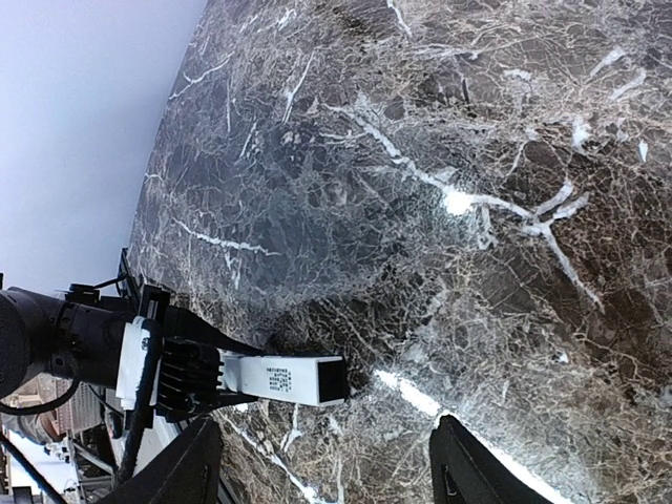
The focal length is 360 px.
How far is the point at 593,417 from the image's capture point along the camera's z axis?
0.364 ft

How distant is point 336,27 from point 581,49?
0.20 meters

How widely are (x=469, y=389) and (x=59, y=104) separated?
0.79 meters

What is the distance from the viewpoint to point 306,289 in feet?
0.83

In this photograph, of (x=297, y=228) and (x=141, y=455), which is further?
(x=141, y=455)

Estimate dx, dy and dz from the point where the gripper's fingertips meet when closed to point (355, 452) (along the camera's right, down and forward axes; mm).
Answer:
(18, 72, 108)

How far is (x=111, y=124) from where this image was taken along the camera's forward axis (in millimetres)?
615

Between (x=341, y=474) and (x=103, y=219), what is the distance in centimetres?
72.0

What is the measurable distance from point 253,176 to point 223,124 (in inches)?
4.85

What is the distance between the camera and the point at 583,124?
0.417ft

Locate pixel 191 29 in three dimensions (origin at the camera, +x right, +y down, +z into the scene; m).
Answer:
(-0.283, -0.469, 0.622)

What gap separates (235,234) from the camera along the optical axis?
33.7cm

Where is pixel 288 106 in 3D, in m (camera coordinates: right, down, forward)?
(-0.033, -0.129, 0.299)

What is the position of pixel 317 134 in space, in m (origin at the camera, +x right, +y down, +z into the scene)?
(-0.006, -0.089, 0.263)

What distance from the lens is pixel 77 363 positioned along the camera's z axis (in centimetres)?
19.0

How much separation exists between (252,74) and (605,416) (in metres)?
0.42

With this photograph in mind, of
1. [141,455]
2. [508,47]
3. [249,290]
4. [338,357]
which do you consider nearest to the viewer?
[508,47]

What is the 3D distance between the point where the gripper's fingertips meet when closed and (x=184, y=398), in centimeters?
9.0

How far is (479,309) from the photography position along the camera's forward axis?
0.523 feet

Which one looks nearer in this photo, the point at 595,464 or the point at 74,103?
the point at 595,464

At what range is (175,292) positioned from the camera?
44.3 cm

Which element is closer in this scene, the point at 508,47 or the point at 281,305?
the point at 508,47

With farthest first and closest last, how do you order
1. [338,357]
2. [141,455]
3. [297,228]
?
[141,455] > [297,228] > [338,357]

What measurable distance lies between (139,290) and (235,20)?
48.3 centimetres

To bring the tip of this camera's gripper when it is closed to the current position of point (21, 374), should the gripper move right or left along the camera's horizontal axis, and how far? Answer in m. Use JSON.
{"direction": "left", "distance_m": 0.149}

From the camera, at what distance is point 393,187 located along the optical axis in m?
0.21

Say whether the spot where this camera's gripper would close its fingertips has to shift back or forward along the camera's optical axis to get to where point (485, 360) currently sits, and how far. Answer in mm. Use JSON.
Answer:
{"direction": "forward", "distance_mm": 59}
